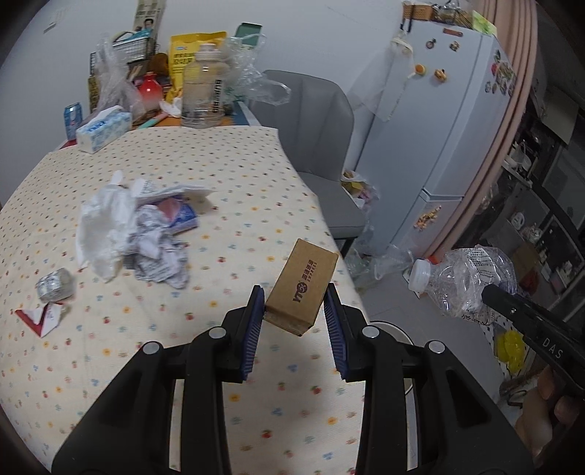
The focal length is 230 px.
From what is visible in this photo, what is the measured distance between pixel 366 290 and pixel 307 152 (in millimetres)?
781

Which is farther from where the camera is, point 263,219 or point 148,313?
point 263,219

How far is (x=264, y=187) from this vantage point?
0.347m

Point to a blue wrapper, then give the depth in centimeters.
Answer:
(185, 222), 23.7 centimeters

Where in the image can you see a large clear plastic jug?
(203,91)

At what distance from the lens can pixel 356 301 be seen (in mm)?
231

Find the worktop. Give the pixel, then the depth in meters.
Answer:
(227, 175), 0.353 meters

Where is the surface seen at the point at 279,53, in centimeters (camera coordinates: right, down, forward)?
(-5.8, -80.4, 76.2)

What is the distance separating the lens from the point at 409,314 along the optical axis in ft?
3.623

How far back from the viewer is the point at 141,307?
17.0 cm

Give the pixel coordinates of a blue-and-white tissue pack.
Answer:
(102, 130)

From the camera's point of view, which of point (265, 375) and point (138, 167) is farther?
point (138, 167)

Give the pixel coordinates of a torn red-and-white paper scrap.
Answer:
(40, 316)

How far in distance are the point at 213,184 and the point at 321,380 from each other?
0.301m

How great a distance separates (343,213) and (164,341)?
809 millimetres

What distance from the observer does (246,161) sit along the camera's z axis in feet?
1.311

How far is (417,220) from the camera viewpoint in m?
0.989

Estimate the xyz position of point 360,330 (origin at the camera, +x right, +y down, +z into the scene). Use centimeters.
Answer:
(2.6, 3.6, 7.6)

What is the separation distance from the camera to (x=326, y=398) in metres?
0.150

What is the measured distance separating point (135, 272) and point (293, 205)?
0.228 meters

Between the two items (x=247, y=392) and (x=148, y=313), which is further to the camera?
(x=148, y=313)

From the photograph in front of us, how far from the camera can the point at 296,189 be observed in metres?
0.364

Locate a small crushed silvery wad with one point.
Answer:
[55,285]
